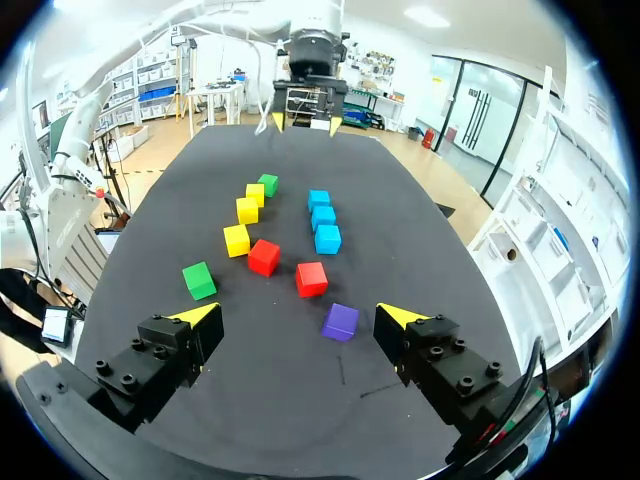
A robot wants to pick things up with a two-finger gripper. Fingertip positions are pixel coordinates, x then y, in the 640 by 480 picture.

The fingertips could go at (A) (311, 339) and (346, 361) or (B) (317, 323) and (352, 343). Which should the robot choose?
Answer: B

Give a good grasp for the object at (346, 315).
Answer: [[315, 319], [358, 332]]

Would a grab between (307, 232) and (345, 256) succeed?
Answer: Yes

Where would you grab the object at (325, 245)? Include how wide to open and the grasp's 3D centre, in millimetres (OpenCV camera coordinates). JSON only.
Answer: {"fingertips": [[307, 242], [342, 244]], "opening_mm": 52, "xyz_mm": [28, 15, 308]}

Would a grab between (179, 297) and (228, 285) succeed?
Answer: Yes

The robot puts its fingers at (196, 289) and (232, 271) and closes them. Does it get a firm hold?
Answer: No

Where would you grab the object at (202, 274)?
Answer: [[183, 293], [220, 279]]

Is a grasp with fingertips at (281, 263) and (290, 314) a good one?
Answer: No

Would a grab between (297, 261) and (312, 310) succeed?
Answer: Yes

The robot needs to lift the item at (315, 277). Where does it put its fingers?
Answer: [[288, 285], [328, 281]]

